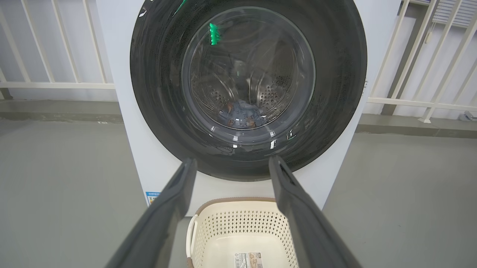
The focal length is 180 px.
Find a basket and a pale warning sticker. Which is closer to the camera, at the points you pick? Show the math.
Basket: at (239, 235), depth ≈ 54.6 cm
Pale warning sticker: at (250, 258), depth ≈ 48.9 cm
Comparison: 48.9 < 54.6
Closer: pale warning sticker
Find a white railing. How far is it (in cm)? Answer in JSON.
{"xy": [433, 104], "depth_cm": 113.1}
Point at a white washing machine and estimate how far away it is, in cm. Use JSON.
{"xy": [242, 76], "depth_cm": 40.6}
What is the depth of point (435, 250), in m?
0.507
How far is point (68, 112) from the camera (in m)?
1.064
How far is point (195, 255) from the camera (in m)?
0.404
